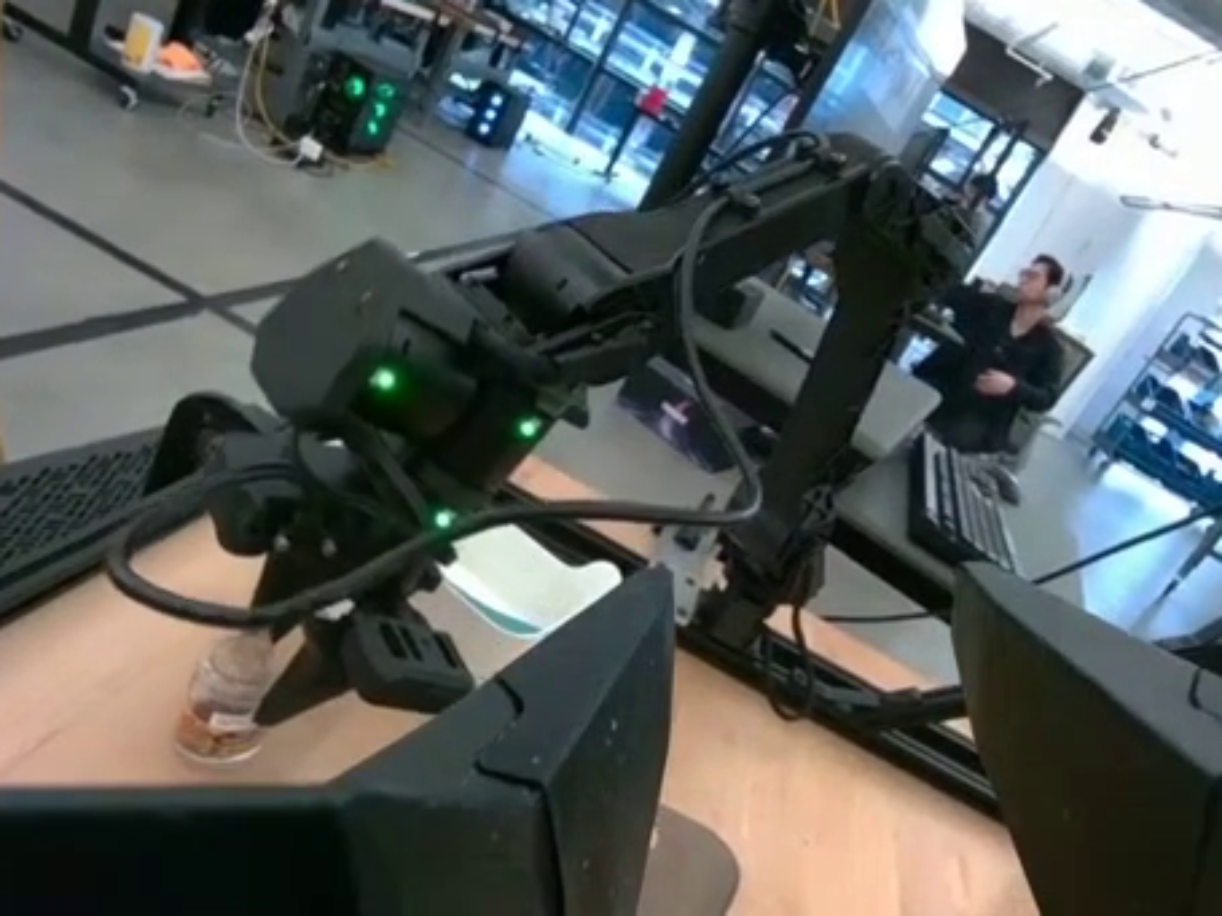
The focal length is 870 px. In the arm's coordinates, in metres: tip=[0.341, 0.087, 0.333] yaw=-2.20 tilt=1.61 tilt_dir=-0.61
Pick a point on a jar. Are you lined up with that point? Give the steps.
Jar: at (218, 710)
Spot straight below the gripper: below the picture
Gap right in the picture ≈ -0.132 m
Gap up in the picture ≈ 0.251 m
Picture right, in the arm's axes = (cos(yaw), sin(yaw)) = (cos(-2.20), sin(-2.20)) = (-0.589, -0.808)
Picture up, in the arm's axes = (-sin(yaw), cos(yaw)) = (0.808, -0.589)
Move = gap right * picture right + gap up * picture up = -0.132 * (-0.589, -0.808) + 0.251 * (0.808, -0.589) = (0.281, -0.041) m
Goal = tip + move = (0.341, 0.087) + (0.281, -0.041) = (0.622, 0.046) m
Distance to move = sqrt(0.281^2 + (-0.041)^2) = 0.284 m
Lined up (within 0.02 m)? 0.284 >= 0.02, so no
